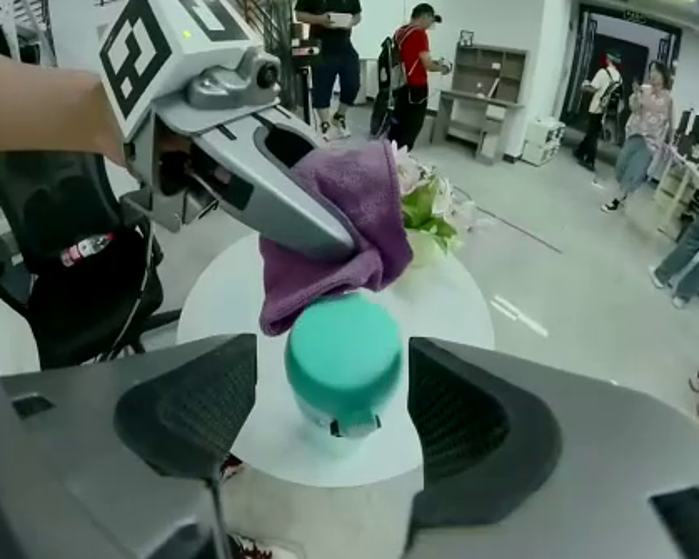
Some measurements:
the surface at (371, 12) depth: 2.4 meters
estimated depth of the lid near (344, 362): 0.1 meters
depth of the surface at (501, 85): 2.0 meters
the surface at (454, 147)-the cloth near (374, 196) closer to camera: The cloth near (374, 196)
